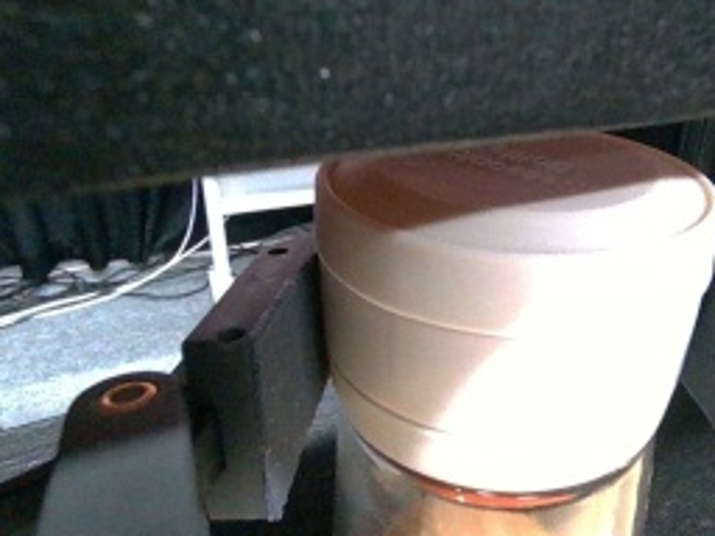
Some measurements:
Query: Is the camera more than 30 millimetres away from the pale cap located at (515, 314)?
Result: yes
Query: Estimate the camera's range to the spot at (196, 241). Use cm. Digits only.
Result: 209.7
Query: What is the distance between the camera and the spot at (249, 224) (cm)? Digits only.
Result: 213.4
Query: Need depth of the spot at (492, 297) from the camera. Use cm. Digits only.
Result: 6.5
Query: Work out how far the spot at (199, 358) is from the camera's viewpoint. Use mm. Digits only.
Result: 73
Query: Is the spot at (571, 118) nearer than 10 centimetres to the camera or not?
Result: yes
